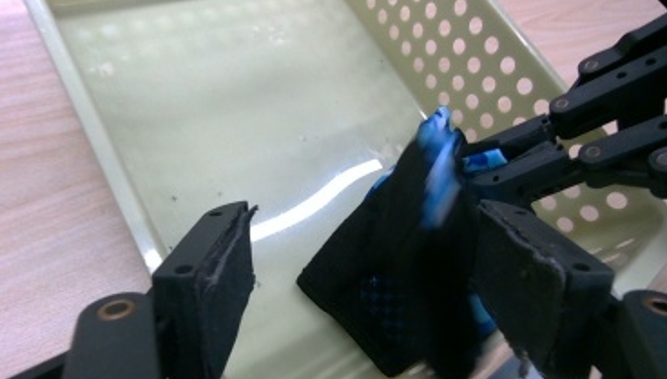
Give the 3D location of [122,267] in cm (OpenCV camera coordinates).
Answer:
(-9.5, 3.5, 17.5)

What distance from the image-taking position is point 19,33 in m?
0.209

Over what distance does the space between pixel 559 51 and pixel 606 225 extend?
239 mm

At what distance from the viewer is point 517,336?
0.081m

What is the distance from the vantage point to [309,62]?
0.266 meters

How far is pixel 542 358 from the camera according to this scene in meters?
0.072

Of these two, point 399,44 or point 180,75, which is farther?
point 399,44

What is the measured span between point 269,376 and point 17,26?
0.734ft

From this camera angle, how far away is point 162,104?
21.6 centimetres

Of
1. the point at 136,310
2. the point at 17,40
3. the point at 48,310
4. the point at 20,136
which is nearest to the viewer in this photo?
the point at 136,310

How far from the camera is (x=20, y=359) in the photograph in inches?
5.86

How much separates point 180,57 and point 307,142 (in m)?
0.090

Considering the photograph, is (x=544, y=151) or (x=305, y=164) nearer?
(x=544, y=151)

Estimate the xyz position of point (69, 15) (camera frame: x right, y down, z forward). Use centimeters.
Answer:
(-14.6, -9.7, 21.9)

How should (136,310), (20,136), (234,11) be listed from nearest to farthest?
(136,310)
(20,136)
(234,11)

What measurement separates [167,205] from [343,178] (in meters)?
0.097

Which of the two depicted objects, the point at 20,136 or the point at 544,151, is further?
the point at 20,136

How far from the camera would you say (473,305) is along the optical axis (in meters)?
0.144

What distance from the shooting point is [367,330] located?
184 mm

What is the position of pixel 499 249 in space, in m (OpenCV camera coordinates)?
(0.037, 0.013, 0.087)

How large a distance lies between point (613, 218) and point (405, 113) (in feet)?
0.448

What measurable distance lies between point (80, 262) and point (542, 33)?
41.6cm

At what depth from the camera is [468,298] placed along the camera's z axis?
0.470 ft
